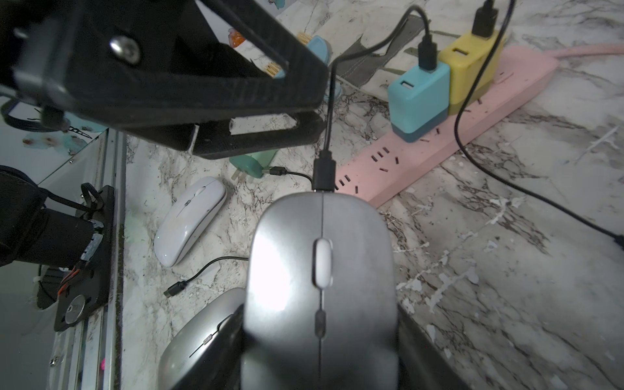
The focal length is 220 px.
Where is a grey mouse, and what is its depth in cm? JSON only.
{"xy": [319, 309], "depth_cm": 7.0}
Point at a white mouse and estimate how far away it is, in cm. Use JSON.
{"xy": [191, 213], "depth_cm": 25.4}
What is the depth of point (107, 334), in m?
0.247
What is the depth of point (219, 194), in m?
0.264
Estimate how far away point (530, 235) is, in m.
0.159
